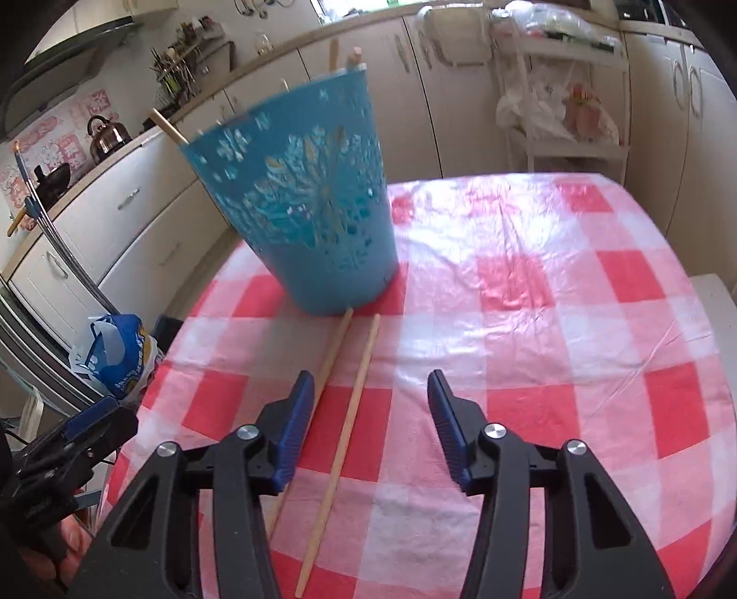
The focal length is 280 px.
Relative to the camera, is the spot at x=358, y=396 nearer than the spot at x=586, y=474? (Y/N)
N
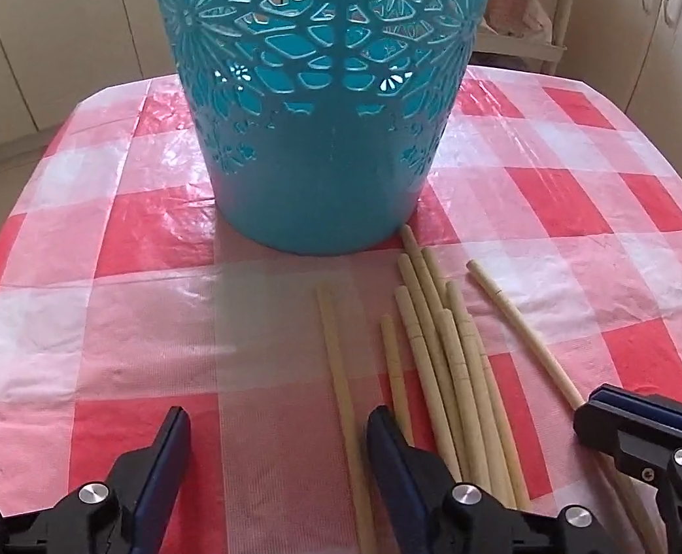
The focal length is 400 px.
Relative to the camera, is the spot at x=34, y=479 nearer than the spot at x=169, y=186? (Y/N)
Y
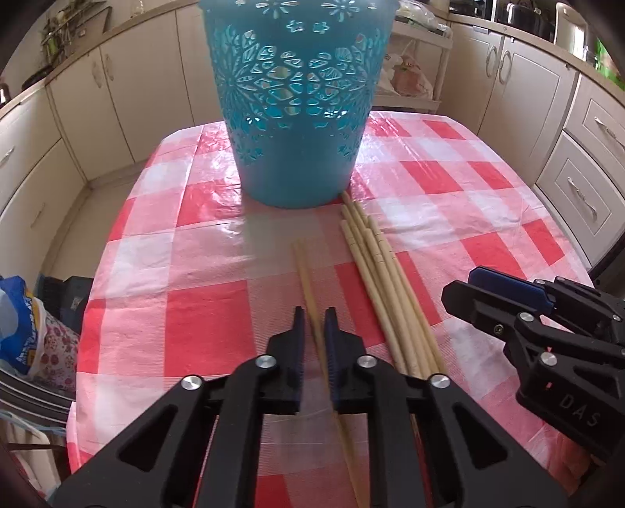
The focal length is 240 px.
Relative to the camera, is the spot at x=202, y=375 nearer than the spot at x=500, y=175? (Y/N)
Y
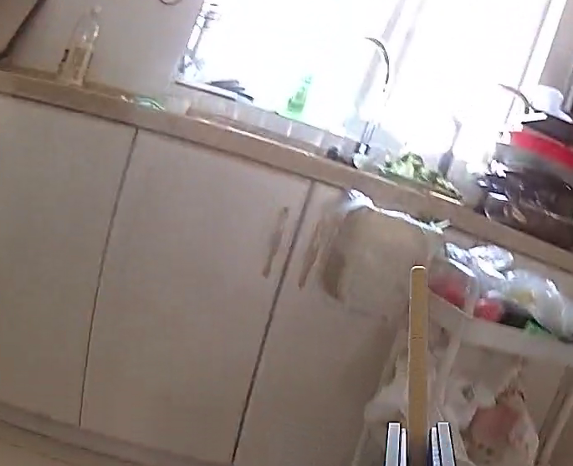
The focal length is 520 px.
Relative to the camera, is the spot at x=514, y=245 nearer than the spot at x=325, y=110? (Y/N)
Y
